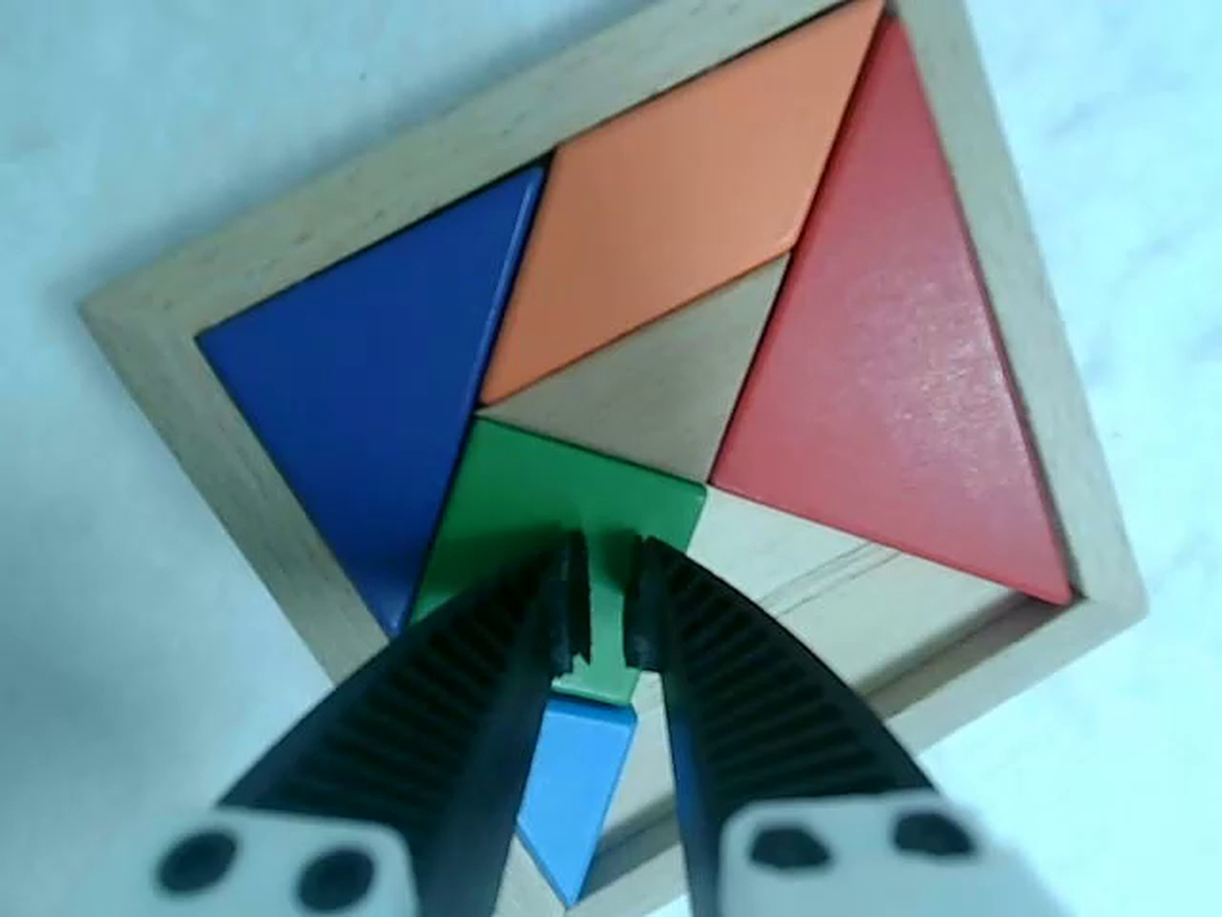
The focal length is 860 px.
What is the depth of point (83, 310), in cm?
10.4
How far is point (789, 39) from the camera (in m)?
0.115
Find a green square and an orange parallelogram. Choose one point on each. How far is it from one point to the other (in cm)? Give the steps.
Green square: at (556, 505), depth ≈ 12.1 cm
Orange parallelogram: at (678, 182), depth ≈ 11.5 cm
Difference across the image ≈ 4.7 cm
Depth difference = 12.1 - 11.5 = 0.6 cm
Distance = √(difference across the image² + depth difference²) = √(4.7² + 0.6²) = 4.7 cm
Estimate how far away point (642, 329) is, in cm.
11.9
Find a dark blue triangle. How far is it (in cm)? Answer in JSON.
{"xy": [373, 392], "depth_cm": 11.3}
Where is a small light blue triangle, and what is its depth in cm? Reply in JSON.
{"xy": [575, 774], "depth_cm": 13.1}
